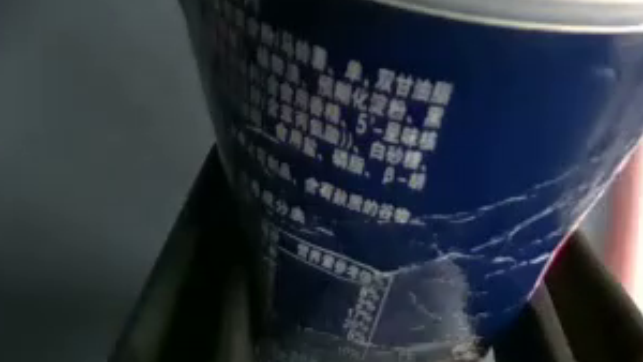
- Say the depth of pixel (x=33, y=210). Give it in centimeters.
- 26.4 centimeters
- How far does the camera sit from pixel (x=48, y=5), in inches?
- 12.9 inches
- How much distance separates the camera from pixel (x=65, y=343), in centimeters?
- 23.8 centimeters
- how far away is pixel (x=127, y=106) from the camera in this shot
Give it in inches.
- 11.9 inches
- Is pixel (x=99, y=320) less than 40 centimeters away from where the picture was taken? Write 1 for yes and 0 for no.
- 1
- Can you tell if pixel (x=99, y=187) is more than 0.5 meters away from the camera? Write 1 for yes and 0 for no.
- 0
